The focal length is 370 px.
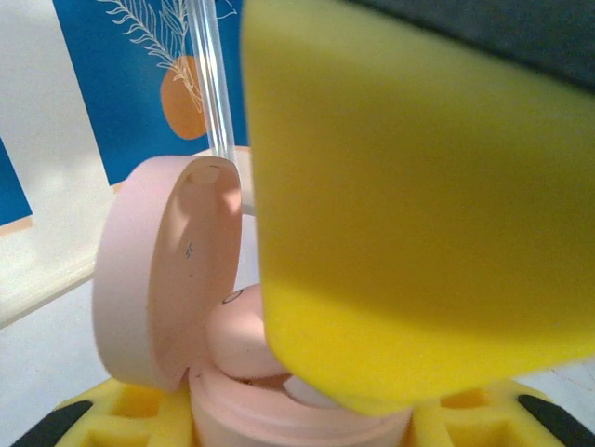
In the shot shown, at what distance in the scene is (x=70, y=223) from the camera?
22.59 inches

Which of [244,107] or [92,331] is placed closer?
[92,331]

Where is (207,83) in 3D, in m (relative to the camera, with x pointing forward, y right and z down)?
(0.760, -0.188, -0.291)

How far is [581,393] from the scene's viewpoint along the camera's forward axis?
0.346m

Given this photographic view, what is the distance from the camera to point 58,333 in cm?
47.4

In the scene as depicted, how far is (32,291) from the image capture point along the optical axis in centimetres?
53.8

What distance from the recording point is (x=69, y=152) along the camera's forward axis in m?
0.556

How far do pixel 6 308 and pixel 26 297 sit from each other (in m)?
0.027

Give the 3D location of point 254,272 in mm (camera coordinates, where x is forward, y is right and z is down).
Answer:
(583, -70, 78)

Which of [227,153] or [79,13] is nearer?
[79,13]

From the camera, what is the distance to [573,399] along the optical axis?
1.116 feet

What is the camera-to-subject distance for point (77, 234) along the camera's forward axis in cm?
58.7

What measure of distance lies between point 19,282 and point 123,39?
41.3 cm

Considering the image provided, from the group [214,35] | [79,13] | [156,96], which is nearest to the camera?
[79,13]

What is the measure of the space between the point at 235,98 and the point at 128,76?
22.0cm

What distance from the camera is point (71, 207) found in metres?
0.570

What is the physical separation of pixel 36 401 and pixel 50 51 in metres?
0.456
